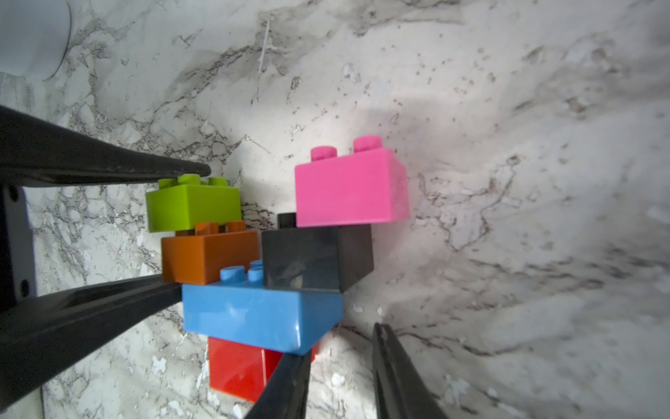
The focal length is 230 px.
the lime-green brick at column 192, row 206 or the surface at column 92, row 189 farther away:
the surface at column 92, row 189
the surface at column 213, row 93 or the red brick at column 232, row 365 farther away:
the surface at column 213, row 93
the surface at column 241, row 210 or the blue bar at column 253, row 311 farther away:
the surface at column 241, row 210
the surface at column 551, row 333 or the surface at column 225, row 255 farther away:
the surface at column 225, row 255
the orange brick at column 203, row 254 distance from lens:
0.10 m
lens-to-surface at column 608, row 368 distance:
0.07 m
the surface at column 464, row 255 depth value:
0.09 m
